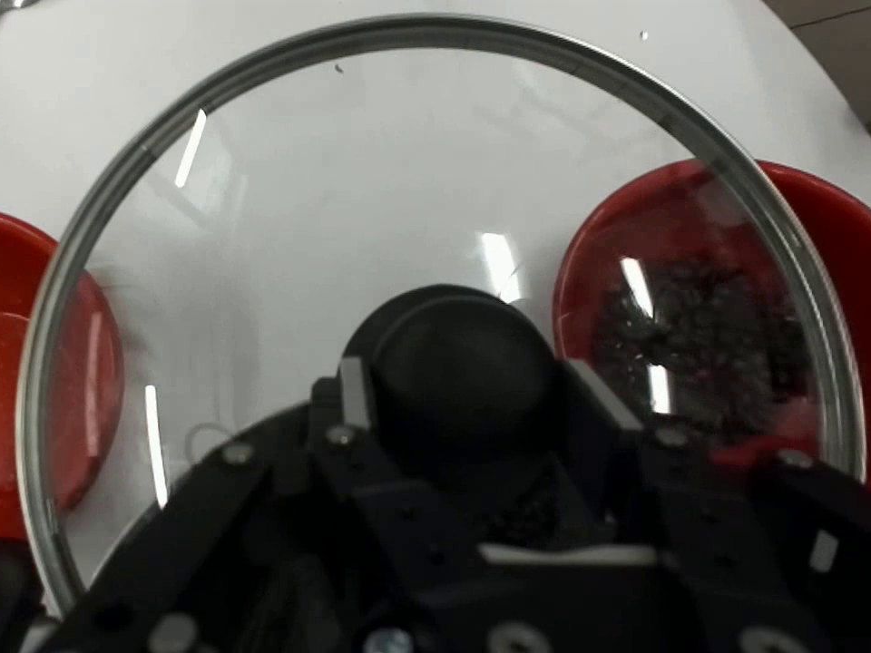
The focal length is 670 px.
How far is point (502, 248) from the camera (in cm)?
22.9
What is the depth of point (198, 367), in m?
0.222
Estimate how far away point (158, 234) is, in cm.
22.5
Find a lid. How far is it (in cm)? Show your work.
Position in the image: (411, 152)
Opposite edges: (26, 348), (794, 216)
Span in pixels = sqrt((794 - 26)**2 + (348 - 216)**2) = 779 px
Physical span ~ 24.9 cm
Depth = focal length * physical span / span in pixels = 670 * 24.9 / 779 = 21.4 cm
